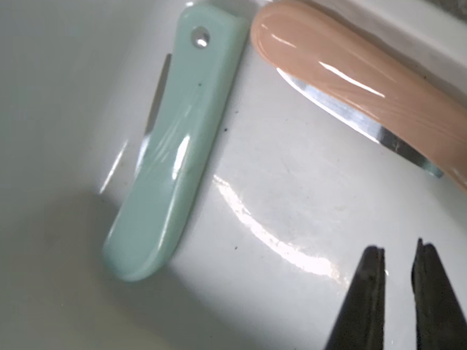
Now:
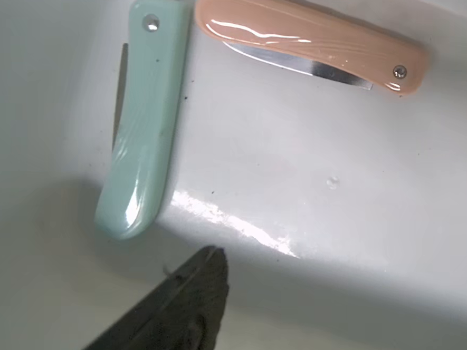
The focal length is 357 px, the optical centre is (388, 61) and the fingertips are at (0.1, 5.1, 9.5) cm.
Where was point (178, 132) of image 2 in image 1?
[210, 169]
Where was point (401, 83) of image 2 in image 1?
out of view
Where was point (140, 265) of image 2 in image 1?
[143, 311]
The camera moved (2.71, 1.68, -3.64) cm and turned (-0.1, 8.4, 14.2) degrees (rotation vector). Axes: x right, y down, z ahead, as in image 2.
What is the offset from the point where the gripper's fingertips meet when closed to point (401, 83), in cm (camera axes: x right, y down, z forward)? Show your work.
Same point in image 1: out of view, so can't triangulate
Depth by eye ≈ 15.5 cm
Right of the camera = (x - centre x) · depth / focal length = (401 - 388) · 15.5 / 357 = 0.6 cm
Down from the camera = (y - centre y) · depth / focal length = (83 - 61) · 15.5 / 357 = 1.0 cm
From the fingertips = (right, down, depth) - fingertips = (0.6, 1.0, 15.5) - (0.1, 5.1, 9.5) = (0.5, -4.1, 6.0) cm
Is that point where the fingertips would close? no
